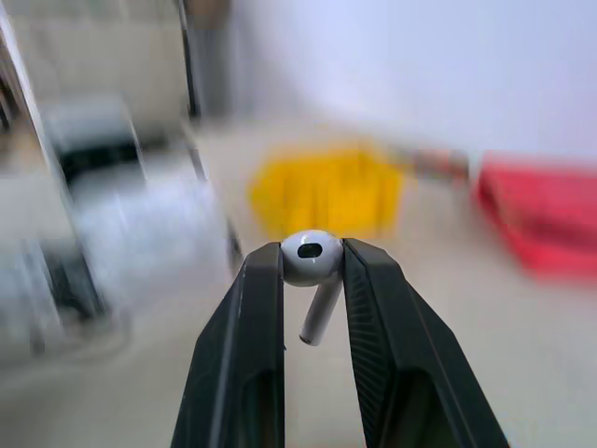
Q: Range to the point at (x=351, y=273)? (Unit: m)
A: 0.088 m
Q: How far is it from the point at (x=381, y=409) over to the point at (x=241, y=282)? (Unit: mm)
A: 34 mm
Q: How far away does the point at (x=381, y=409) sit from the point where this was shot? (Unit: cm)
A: 6.3 cm
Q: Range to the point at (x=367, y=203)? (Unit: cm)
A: 47.0 cm
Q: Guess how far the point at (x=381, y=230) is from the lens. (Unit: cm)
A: 49.9 cm
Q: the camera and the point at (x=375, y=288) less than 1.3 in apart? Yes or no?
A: no
